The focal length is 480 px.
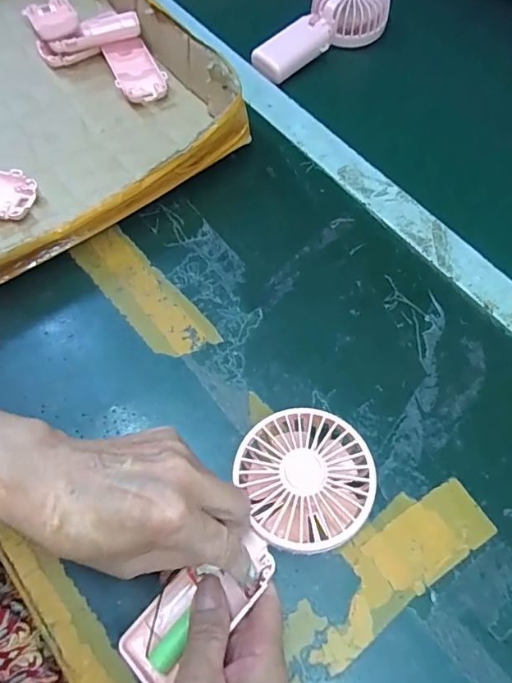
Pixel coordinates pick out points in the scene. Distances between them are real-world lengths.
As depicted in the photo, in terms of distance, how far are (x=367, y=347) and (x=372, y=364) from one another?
15mm

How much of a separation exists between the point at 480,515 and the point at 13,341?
0.37 meters

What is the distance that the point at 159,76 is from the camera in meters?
0.49

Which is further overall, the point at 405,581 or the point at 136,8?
the point at 136,8

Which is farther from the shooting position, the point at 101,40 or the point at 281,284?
the point at 101,40

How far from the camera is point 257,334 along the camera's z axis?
15.49 inches

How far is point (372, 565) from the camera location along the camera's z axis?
0.33 metres

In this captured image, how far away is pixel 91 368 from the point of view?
1.236 ft

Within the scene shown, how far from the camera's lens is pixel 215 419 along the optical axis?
0.36 meters

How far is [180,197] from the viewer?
446 millimetres

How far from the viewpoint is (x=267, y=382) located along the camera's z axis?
37.6 cm

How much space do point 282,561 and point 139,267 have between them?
0.842 ft

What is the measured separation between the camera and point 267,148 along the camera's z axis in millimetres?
476

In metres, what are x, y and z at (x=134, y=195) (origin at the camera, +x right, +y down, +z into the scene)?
(-0.100, -0.120, 0.395)

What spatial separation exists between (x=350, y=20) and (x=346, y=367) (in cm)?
41.8

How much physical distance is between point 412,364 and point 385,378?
26 mm

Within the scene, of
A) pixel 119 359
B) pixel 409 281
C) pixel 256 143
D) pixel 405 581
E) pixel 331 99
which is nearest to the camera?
pixel 405 581

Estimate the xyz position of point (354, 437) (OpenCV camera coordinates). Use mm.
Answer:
(63, 61, 311)

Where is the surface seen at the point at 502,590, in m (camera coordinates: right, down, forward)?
(0.163, 0.164, 0.324)

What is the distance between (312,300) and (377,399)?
3.86 inches

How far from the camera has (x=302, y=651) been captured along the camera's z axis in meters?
0.30

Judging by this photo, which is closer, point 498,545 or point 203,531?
point 203,531

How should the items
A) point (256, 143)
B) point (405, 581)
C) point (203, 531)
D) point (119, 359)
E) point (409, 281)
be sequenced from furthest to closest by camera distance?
point (256, 143) → point (409, 281) → point (119, 359) → point (405, 581) → point (203, 531)
